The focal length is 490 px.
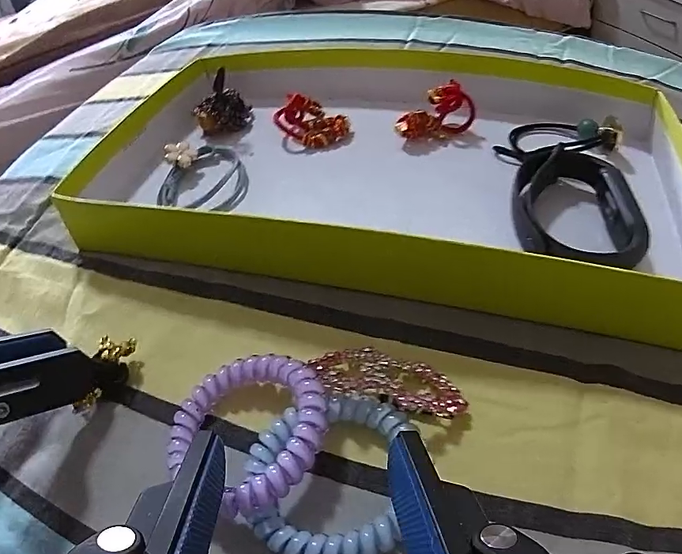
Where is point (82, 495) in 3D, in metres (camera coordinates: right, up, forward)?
(-0.084, -0.071, 0.131)

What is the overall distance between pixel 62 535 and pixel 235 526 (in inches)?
2.38

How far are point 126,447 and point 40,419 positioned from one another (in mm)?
43

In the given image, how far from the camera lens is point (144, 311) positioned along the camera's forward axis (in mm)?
182

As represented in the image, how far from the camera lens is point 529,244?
175mm

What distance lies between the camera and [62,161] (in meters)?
0.274

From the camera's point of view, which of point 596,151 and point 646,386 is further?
point 596,151

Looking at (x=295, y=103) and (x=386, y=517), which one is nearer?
(x=386, y=517)

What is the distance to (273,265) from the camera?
0.584 feet

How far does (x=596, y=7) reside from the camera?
3.327 ft

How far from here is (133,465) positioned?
138 mm

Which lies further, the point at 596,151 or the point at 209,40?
the point at 209,40

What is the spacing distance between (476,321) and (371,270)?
0.132ft

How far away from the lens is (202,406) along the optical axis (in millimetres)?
146

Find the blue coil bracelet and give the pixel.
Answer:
(330, 505)

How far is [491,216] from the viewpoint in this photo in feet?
0.640

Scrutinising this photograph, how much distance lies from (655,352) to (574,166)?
91 mm

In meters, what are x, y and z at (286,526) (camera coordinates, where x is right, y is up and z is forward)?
(-0.014, -0.068, 0.119)
